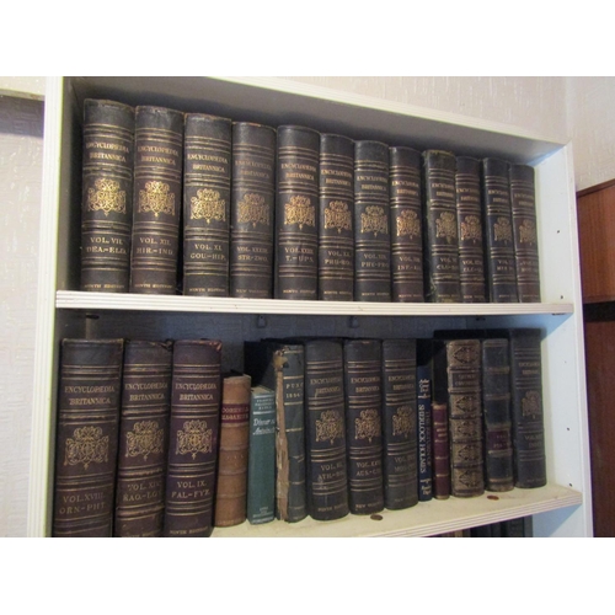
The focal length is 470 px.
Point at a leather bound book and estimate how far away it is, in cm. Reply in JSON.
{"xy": [86, 438], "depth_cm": 63.0}
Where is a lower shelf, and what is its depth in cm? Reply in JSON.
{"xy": [415, 518], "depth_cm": 75.5}
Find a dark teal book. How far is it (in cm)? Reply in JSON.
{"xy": [261, 456], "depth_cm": 73.6}
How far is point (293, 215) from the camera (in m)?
0.739
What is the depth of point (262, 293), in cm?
72.2
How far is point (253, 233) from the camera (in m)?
0.720
